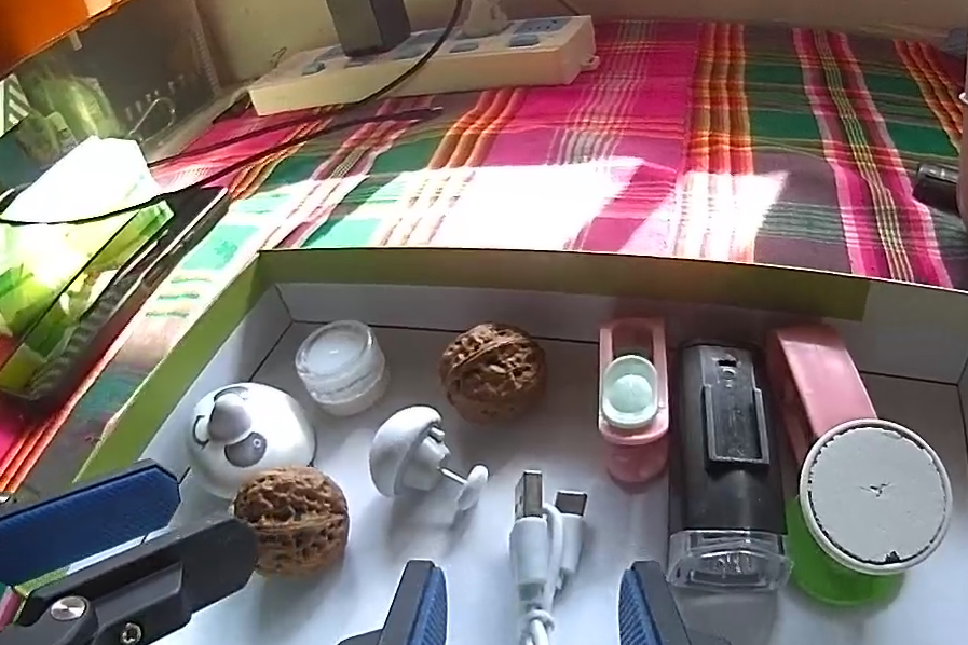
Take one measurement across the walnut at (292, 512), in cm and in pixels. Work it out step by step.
True span ≈ 2.8 cm
Edges: (273, 469), (318, 571)
Apparent span = √((318 − 273)² + (571 − 469)²) = 111 px
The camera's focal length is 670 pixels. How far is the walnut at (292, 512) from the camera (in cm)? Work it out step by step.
Depth = focal length × true span ÷ apparent span = 670 × 2.8 ÷ 111 = 16.9 cm
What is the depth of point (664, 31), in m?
0.412
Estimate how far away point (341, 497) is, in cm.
16.6
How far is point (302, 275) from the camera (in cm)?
22.6
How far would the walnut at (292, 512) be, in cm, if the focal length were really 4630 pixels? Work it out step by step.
Depth = focal length × true span ÷ apparent span = 4630 × 2.8 ÷ 111 = 116.8 cm
